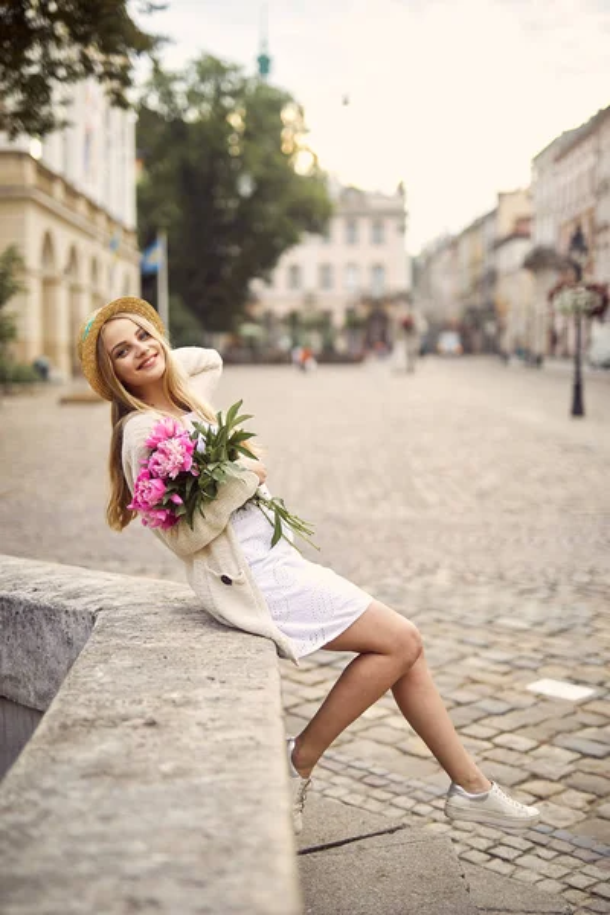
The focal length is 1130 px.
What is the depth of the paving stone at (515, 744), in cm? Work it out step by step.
Edges: (495, 737), (535, 747)
True size: about 15.8 cm
Size in pixels = sqrt((535 - 495)^2 + (747 - 737)^2) = 41 px
Depth = focal length * true size / size in pixels = 1130 * 15.8 / 41 = 435.5 cm
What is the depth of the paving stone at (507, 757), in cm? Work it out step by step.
Edges: (485, 754), (523, 759)
True size: about 14.3 cm
Size in pixels = sqrt((523 - 485)^2 + (759 - 754)^2) = 38 px
Depth = focal length * true size / size in pixels = 1130 * 14.3 / 38 = 425.2 cm
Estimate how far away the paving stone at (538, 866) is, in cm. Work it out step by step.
Edges: (515, 862), (565, 875)
True size: about 15.1 cm
Size in pixels = sqrt((565 - 515)^2 + (875 - 862)^2) = 52 px
Depth = focal length * true size / size in pixels = 1130 * 15.1 / 52 = 328.1 cm
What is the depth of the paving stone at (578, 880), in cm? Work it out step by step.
Edges: (568, 874), (591, 886)
True size: about 7.3 cm
Size in pixels = sqrt((591 - 568)^2 + (886 - 874)^2) = 26 px
Depth = focal length * true size / size in pixels = 1130 * 7.3 / 26 = 317.3 cm
